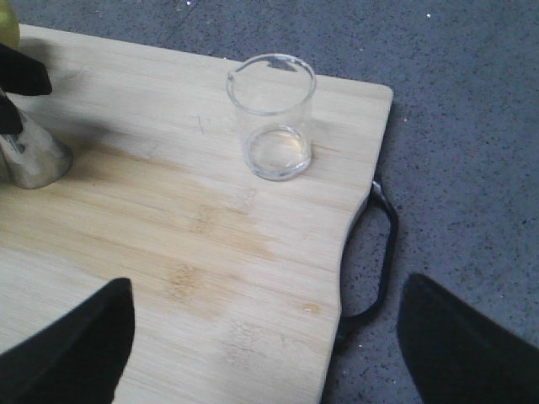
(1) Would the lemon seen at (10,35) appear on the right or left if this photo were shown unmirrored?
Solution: left
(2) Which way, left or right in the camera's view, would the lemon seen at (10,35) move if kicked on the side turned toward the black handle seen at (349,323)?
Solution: left
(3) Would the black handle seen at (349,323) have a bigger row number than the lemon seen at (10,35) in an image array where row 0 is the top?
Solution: yes
